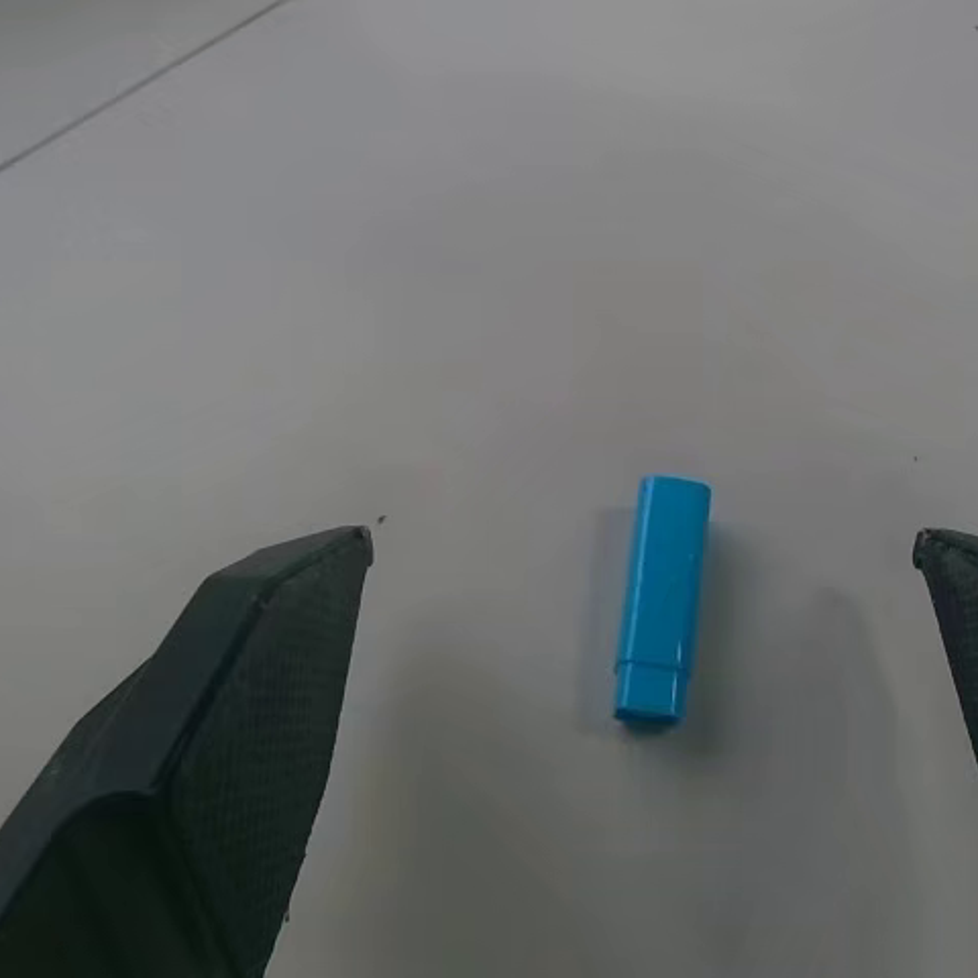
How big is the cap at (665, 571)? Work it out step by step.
True size: about 3.4 cm
Opposite edges: (649, 724), (675, 477)
Apparent size = sqrt((675 - 649)^2 + (724 - 477)^2) = 248 px
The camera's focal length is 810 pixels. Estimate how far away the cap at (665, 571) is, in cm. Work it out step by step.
Distance = focal length * true size / apparent size = 810 * 3.4 / 248 = 11.1 cm
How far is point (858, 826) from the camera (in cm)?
10.0
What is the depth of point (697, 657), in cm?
11.2
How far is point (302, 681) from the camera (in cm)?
7.9
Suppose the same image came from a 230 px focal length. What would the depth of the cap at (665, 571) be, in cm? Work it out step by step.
Distance = focal length * true size / apparent size = 230 * 3.4 / 248 = 3.2 cm
